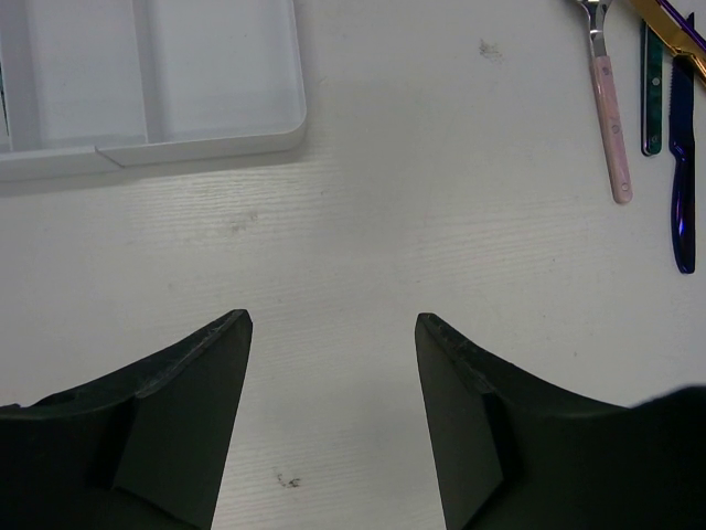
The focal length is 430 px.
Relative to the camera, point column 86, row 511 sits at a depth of 2.5 in.
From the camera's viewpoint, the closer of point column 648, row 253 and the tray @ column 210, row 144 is the tray @ column 210, row 144.
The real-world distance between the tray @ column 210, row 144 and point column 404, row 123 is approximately 5.6 in.
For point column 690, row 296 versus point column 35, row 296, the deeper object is point column 690, row 296.
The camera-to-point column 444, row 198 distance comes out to 12.7 in.
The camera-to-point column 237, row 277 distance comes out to 12.0 in.
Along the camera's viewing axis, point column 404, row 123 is 12.7 in out.
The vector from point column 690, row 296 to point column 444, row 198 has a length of 8.5 in.
